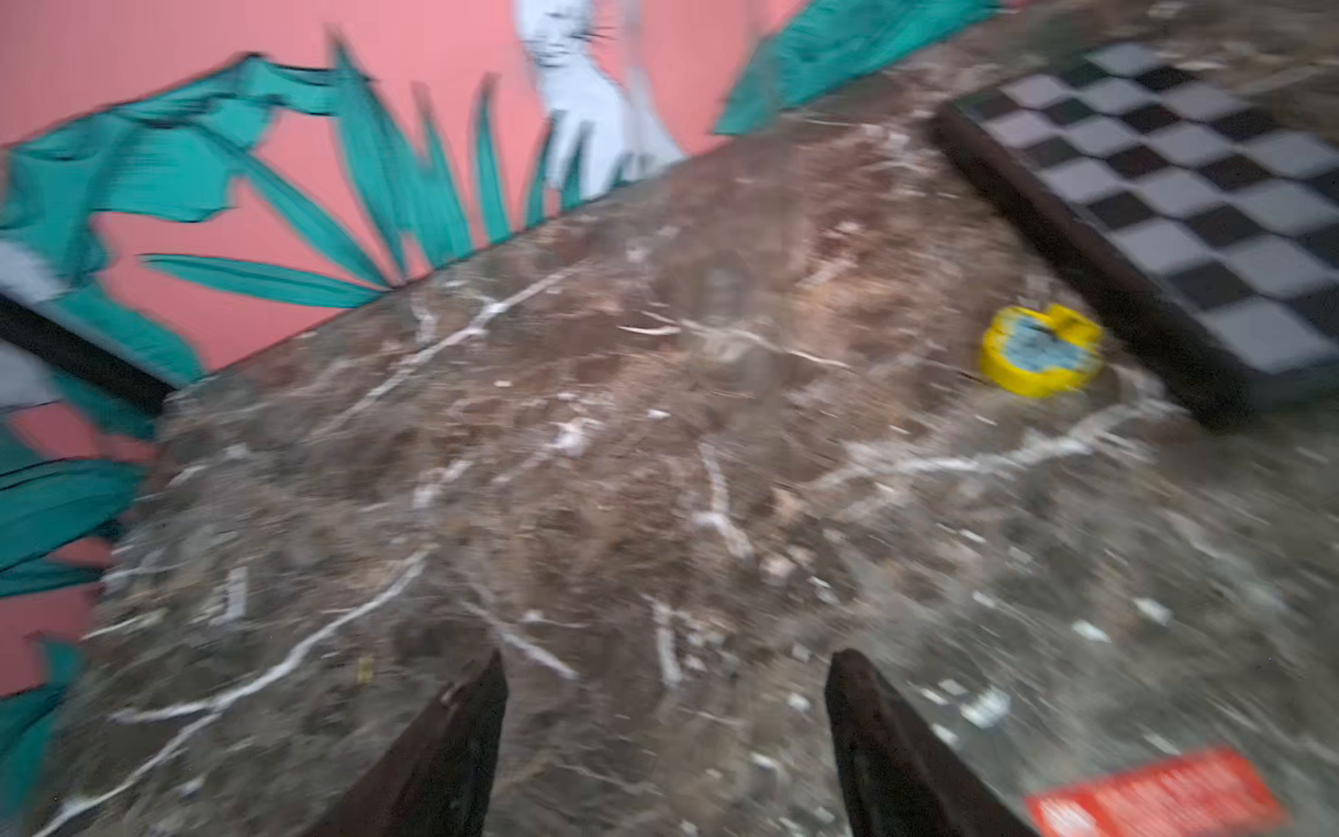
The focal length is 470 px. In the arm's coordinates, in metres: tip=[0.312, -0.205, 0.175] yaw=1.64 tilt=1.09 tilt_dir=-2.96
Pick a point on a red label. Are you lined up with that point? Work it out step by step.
Red label: pixel (1201, 794)
Going straight down, the gripper lands at: (734, 718)
Error right in the picture ≈ 0.175 m
Error up in the picture ≈ -0.025 m
Picture right, in the arm's axes = (cos(yaw), sin(yaw)) = (cos(1.64), sin(1.64)) = (-0.069, 0.998)
Picture up, in the arm's axes = (-sin(yaw), cos(yaw)) = (-0.998, -0.069)
Move = error right · picture right + error up · picture up = 0.175 · (-0.069, 0.998) + (-0.025) · (-0.998, -0.069) = (0.013, 0.176) m
New position = tip + move = (0.312, -0.205) + (0.013, 0.176) = (0.325, -0.029) m
Length of the move = √(0.013² + 0.176²) = 0.176 m
Lined up (within 0.02 m)? 0.176 ≥ 0.02, so no
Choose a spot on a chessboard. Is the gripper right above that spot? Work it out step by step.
Chessboard: pixel (1178, 199)
Going straight down, the gripper lands at: (734, 718)
Error right in the picture ≈ 0.289 m
Error up in the picture ≈ 0.238 m
Picture right, in the arm's axes = (cos(yaw), sin(yaw)) = (cos(1.64), sin(1.64)) = (-0.069, 0.998)
Picture up, in the arm's axes = (-sin(yaw), cos(yaw)) = (-0.998, -0.069)
Move = error right · picture right + error up · picture up = 0.289 · (-0.069, 0.998) + 0.238 · (-0.998, -0.069) = (-0.257, 0.272) m
New position = tip + move = (0.312, -0.205) + (-0.257, 0.272) = (0.055, 0.067) m
Length of the move = √((-0.257)² + 0.272²) = 0.374 m
Lined up (within 0.02 m)? 0.374 ≥ 0.02, so no
